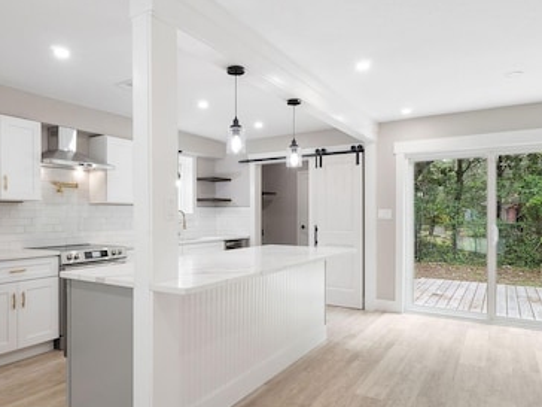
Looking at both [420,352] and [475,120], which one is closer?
[420,352]

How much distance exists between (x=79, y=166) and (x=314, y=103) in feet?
8.84

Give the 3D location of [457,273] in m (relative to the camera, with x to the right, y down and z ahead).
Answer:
(2.36, 0.90, 5.45)

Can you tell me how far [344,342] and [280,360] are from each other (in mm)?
1103

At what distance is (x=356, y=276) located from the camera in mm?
5811

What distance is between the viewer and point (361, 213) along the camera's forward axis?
584 cm

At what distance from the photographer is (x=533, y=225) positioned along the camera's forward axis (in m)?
5.02

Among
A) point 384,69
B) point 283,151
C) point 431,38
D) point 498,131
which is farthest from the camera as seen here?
point 283,151

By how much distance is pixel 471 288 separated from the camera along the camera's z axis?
5392 millimetres

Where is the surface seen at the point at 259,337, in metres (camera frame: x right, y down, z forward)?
(-0.10, 1.03, 3.13)

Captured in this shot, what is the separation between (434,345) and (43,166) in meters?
4.46

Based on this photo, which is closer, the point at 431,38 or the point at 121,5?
the point at 121,5

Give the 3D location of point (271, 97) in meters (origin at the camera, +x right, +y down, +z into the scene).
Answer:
(-0.01, -1.12, 4.42)

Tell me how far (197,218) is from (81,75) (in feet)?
11.2

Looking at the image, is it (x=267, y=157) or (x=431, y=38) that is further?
(x=267, y=157)

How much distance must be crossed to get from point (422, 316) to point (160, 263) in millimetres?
4282

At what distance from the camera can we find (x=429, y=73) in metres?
3.85

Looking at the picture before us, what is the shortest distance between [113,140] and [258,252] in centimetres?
240

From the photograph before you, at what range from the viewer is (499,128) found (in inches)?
199

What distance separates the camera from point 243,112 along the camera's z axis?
16.6 feet

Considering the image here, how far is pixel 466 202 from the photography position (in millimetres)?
5376

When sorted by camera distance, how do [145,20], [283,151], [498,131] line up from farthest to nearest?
[283,151] → [498,131] → [145,20]

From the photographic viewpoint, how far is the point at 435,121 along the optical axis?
5.40m
